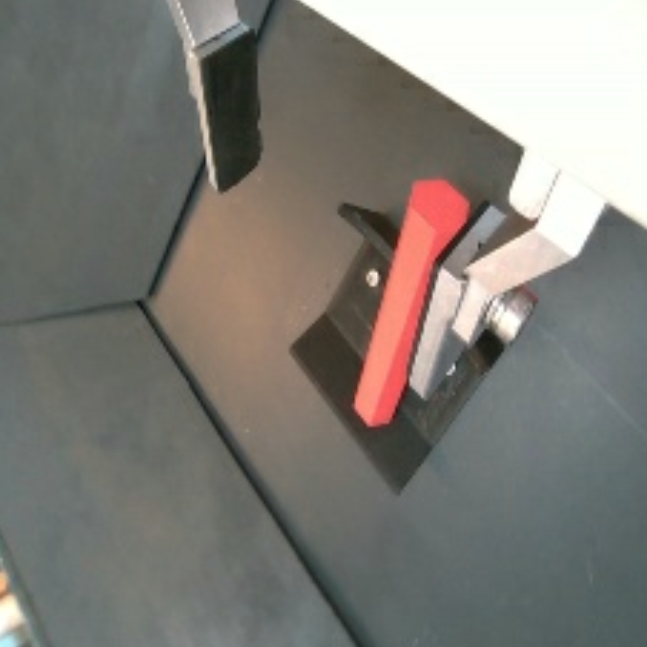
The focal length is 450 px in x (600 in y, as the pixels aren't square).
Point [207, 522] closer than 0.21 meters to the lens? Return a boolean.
false

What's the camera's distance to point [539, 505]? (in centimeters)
31.7

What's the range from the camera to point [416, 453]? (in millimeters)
339

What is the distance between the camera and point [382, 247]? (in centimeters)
29.8

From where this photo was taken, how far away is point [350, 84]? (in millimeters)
362

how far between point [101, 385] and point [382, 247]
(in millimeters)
320

